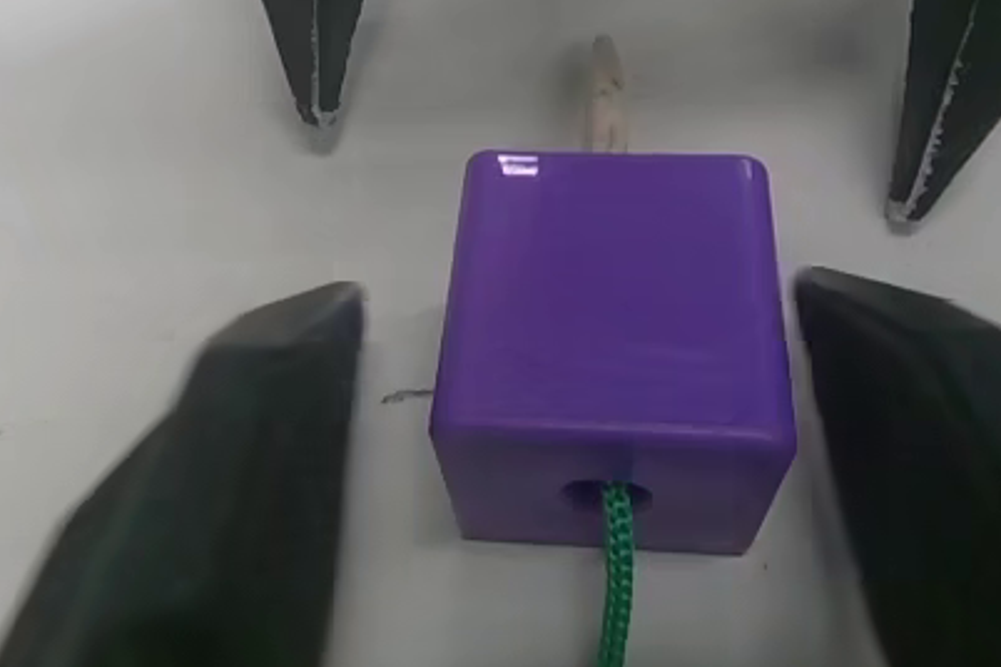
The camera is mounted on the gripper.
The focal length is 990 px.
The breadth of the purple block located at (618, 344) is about 29 millimetres.
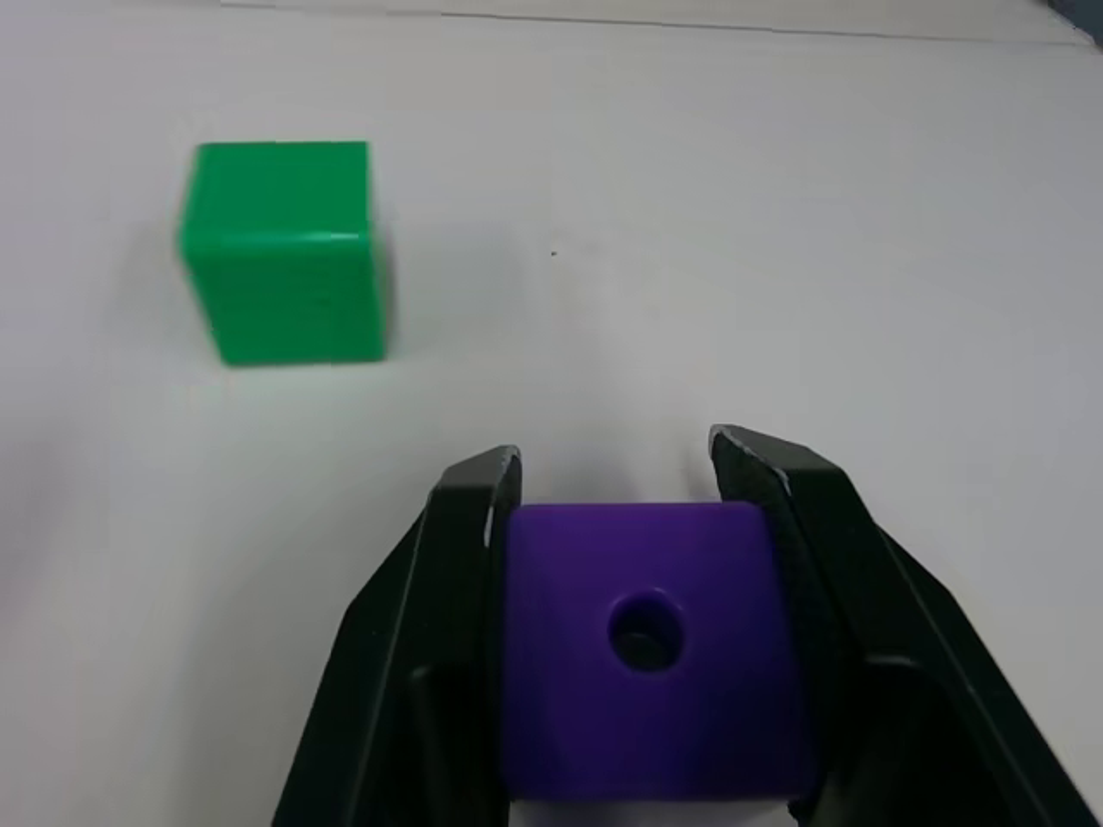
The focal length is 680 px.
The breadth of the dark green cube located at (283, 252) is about 31 millimetres.
